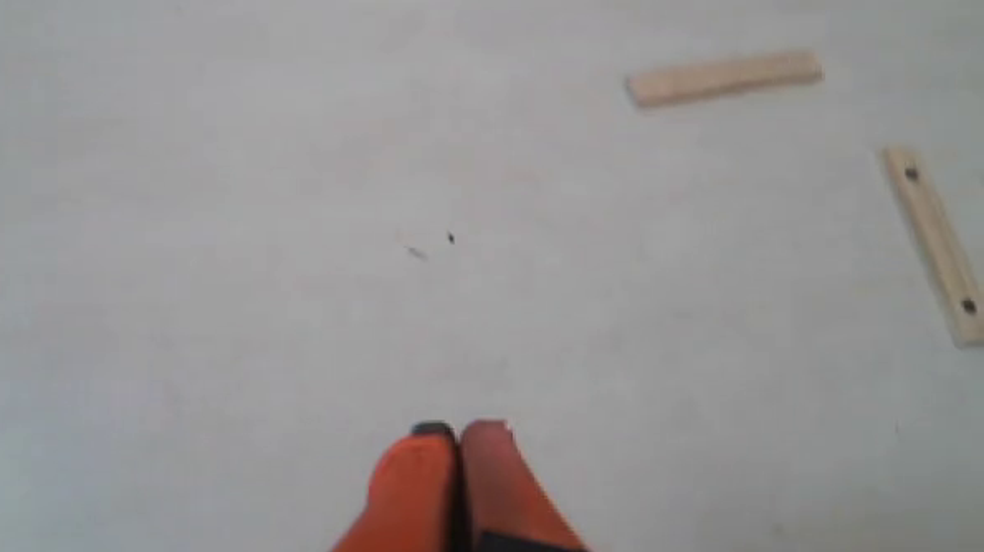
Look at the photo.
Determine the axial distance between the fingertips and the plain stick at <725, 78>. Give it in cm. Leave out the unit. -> 33.5
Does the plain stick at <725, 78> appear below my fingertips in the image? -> no
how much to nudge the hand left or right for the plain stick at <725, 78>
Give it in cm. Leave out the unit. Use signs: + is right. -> 14.1
